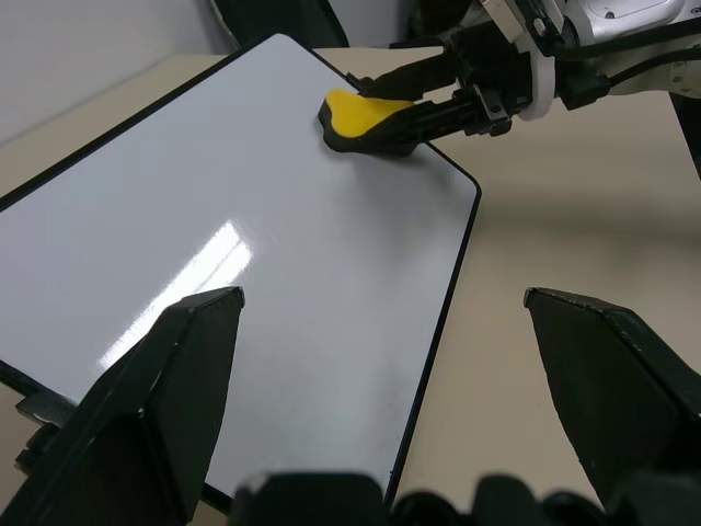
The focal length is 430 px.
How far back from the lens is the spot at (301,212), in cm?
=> Approx. 23.5 centimetres.
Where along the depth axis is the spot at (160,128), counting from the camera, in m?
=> Approx. 0.216 metres.
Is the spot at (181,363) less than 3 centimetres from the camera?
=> Nope.
